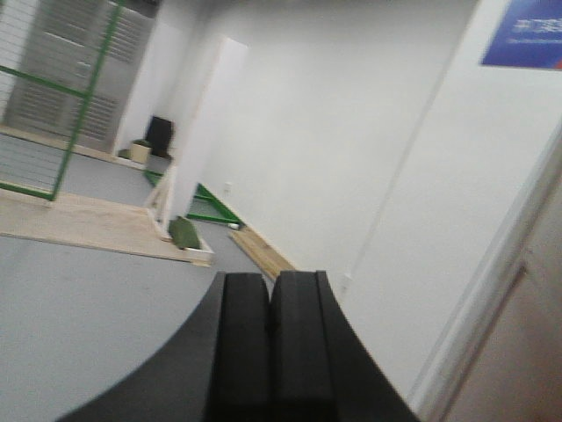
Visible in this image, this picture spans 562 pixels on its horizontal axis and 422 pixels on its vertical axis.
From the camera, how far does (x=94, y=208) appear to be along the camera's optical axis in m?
3.423

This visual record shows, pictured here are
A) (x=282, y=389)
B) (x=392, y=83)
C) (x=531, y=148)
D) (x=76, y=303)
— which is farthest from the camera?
(x=392, y=83)

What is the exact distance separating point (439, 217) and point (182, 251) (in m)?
1.958

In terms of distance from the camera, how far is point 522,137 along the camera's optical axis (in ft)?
4.878

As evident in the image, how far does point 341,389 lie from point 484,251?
1649mm

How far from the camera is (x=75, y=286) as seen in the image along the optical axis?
2341 mm

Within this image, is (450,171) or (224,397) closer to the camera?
(224,397)

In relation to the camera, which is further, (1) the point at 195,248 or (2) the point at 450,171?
(1) the point at 195,248

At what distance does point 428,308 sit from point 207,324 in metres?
1.768

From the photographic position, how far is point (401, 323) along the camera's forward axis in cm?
180.5

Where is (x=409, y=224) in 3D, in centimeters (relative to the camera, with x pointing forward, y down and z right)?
(185.0, 14.0, 58.8)

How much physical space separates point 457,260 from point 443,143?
18.67 inches

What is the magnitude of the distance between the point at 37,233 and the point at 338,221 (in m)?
2.014

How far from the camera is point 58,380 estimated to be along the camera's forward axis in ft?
5.557

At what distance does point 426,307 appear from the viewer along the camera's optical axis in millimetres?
1702

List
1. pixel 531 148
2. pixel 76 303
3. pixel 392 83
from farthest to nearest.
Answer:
pixel 392 83, pixel 76 303, pixel 531 148

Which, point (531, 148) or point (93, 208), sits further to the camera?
point (93, 208)

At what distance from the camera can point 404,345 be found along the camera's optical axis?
69.55 inches

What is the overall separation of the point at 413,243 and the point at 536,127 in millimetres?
626

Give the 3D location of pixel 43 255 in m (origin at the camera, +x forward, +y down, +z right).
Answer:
(2.485, 0.361, -1.285)

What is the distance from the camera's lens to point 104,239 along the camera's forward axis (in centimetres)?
294.9

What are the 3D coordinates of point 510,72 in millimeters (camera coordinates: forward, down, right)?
(1584, -429, 864)

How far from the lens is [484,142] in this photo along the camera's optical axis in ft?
5.255
